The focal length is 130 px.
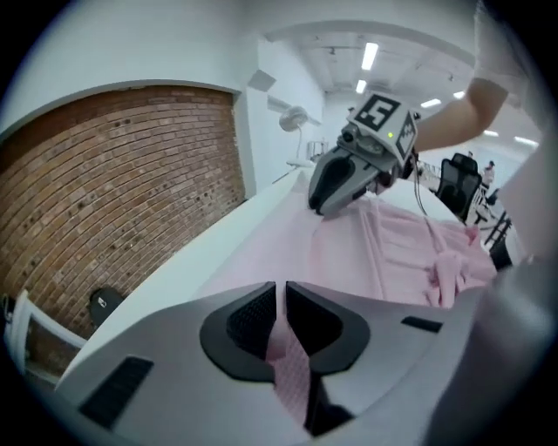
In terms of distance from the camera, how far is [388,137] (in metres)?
0.113

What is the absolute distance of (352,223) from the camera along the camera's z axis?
19.1 cm

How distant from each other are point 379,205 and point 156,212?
1.257 metres

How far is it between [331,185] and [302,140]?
3917 millimetres

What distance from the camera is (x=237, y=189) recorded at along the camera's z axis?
159.5cm

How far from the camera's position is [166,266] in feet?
0.457

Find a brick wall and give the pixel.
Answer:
(132, 192)

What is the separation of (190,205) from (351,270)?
128.9 cm

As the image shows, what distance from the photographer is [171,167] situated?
810 millimetres

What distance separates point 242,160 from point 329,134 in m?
5.029

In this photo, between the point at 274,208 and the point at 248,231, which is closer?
the point at 248,231

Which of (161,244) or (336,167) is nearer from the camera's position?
(336,167)

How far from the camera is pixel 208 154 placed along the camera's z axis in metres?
1.092

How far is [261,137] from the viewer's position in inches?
56.63

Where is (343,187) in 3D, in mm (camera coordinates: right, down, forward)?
(89, -45, 170)

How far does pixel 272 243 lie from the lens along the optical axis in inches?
6.48

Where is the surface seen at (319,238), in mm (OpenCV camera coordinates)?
(53, 25, 172)

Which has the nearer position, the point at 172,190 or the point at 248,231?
the point at 248,231
